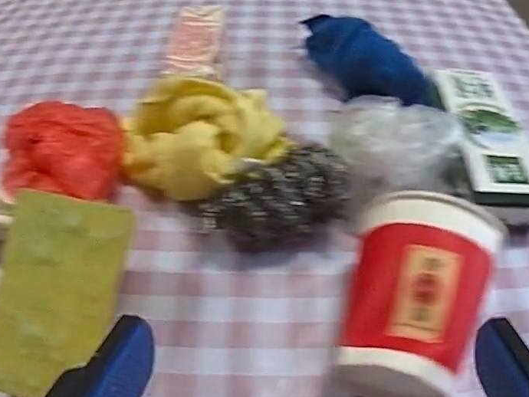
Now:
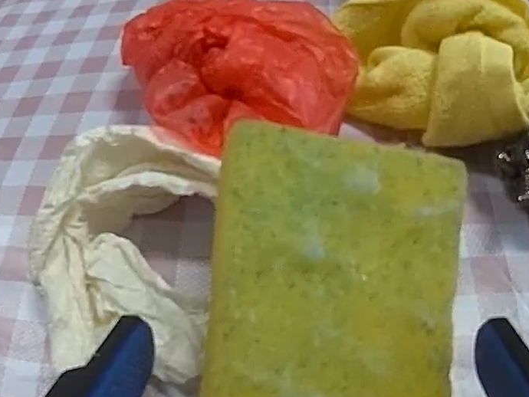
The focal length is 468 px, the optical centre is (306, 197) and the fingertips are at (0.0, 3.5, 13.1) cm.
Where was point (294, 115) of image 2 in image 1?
[68, 184]
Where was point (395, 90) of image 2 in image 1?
[152, 164]
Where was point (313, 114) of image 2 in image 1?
[81, 183]
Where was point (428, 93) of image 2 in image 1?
[166, 165]
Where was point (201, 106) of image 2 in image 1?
[26, 177]
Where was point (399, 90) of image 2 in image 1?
[153, 164]
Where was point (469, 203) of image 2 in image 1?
[188, 238]
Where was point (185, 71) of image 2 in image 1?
[22, 157]
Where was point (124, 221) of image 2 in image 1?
out of view
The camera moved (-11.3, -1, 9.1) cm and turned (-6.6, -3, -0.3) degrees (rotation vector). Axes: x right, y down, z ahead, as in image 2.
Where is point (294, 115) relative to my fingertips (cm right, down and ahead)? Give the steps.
In image 1: (68, 184)
Lens distortion: too large to triangulate
Depth by eye: about 14.6 cm
Right of the camera = (x - centre x) * depth / focal length = (294 - 306) * 14.6 / 468 = -0.4 cm
Down from the camera = (y - centre y) * depth / focal length = (115 - 197) * 14.6 / 468 = -2.6 cm
Offset = (right, down, depth) - fingertips = (-0.4, -2.6, 14.6) - (0.0, 3.5, 13.1) = (-0.4, -6.1, 1.5) cm
Between the fingers? no
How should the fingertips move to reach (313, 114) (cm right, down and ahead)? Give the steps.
In image 1: (81, 183)
Lens distortion: too large to triangulate
Depth by eye: about 15.0 cm
Right of the camera = (x - centre x) * depth / focal length = (313 - 306) * 15.0 / 468 = 0.2 cm
Down from the camera = (y - centre y) * depth / focal length = (114 - 197) * 15.0 / 468 = -2.7 cm
Offset = (right, down, depth) - fingertips = (0.2, -2.7, 15.0) - (0.0, 3.5, 13.1) = (0.2, -6.2, 1.9) cm
Between the fingers? no
